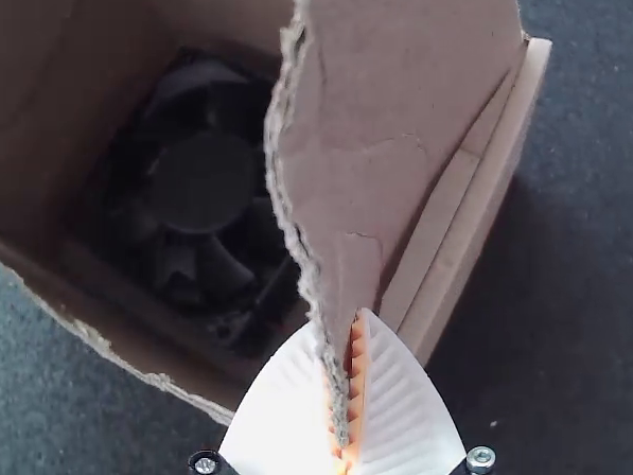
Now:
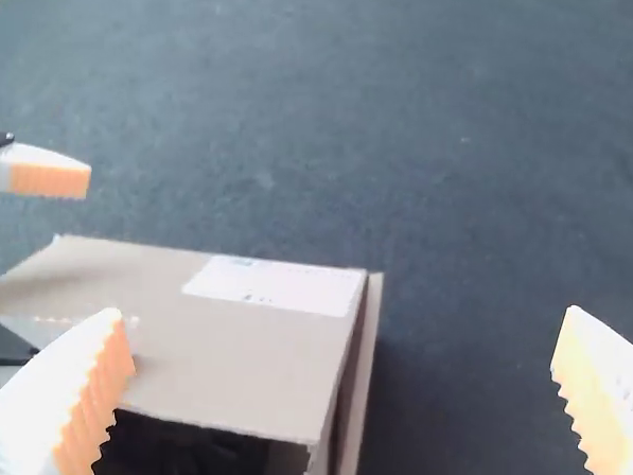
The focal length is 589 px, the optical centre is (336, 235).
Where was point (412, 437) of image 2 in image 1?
[547, 321]
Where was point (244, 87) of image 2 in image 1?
out of view
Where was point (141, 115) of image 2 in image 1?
out of view
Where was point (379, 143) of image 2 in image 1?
out of view
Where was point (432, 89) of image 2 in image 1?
out of view
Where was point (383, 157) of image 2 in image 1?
out of view
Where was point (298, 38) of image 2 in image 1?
out of view
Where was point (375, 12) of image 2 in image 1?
out of view
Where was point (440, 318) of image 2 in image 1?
[573, 145]
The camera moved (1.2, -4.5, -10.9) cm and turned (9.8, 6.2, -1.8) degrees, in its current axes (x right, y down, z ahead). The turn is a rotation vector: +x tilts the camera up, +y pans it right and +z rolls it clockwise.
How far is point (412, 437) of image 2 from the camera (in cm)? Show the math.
In image 1: (547, 321)
Lens distortion: too large to triangulate
Depth by eye ≈ 31.2 cm
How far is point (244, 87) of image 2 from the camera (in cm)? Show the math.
In image 1: out of view, so can't triangulate
Depth by eye ≈ 43.9 cm
